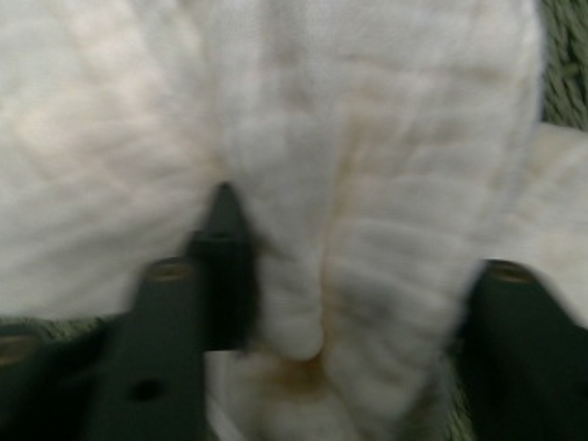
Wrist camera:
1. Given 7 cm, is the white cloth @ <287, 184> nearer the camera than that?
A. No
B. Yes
A.
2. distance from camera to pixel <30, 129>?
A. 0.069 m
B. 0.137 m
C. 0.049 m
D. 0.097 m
D.
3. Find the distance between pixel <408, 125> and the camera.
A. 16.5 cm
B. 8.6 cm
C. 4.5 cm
B.
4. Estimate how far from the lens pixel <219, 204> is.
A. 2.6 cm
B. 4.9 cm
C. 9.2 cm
C.
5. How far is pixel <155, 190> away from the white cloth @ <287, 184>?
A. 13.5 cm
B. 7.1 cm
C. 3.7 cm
C.
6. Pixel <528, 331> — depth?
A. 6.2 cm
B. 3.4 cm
A.
